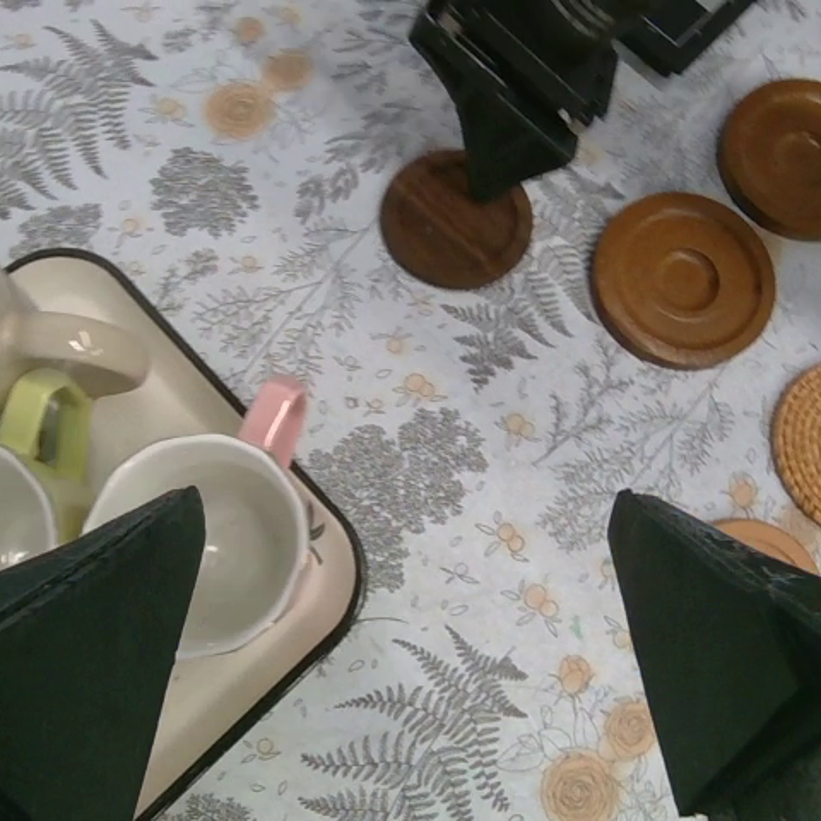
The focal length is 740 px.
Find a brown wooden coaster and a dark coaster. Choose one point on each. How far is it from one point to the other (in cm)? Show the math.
Brown wooden coaster: pixel (455, 238), depth ≈ 43.2 cm
Dark coaster: pixel (803, 137), depth ≈ 46.3 cm
Gap in the image plane ≈ 23.4 cm
Depth gap = 46.3 - 43.2 = 3.1 cm
Distance = √(gap in the image plane² + depth gap²) = √(23.4² + 3.1²) = 23.6 cm
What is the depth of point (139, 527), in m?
0.116
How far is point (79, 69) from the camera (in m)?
0.444
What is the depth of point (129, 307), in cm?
41.1
